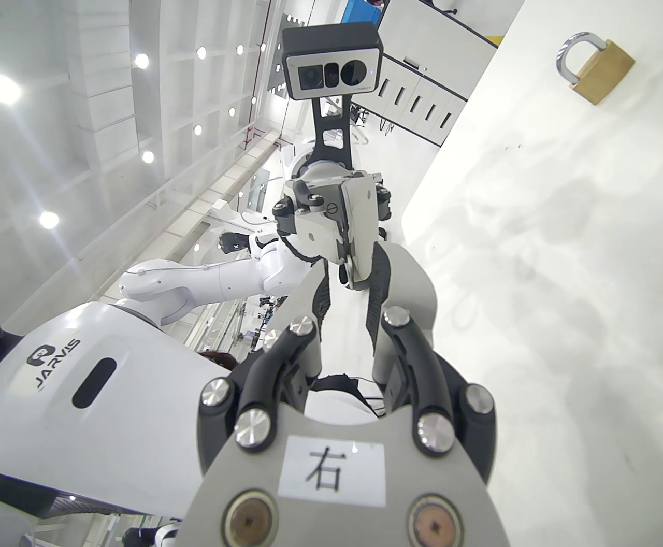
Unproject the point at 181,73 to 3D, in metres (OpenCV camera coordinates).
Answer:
(-2.407, -2.905, 3.556)

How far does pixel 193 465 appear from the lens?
0.317 m

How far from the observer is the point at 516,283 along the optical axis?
24.6 centimetres

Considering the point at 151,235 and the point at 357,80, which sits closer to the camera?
the point at 357,80

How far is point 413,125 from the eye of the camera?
6.329 ft

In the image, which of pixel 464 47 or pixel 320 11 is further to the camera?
pixel 320 11

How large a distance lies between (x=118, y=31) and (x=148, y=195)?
7.524ft

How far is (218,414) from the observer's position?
0.209ft

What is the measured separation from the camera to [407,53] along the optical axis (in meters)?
1.648

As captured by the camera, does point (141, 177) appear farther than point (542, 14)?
Yes

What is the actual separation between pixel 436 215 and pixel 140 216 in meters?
4.965

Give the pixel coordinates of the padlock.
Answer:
[596, 67]

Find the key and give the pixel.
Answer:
[349, 272]

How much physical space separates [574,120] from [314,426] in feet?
1.133

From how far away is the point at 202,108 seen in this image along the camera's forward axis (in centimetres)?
435.0

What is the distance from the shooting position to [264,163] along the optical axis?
6075 mm

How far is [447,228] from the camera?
1.318ft

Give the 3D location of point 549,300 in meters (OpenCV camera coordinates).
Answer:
(0.187, 0.035, 0.208)

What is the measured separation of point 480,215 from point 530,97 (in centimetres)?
16.1
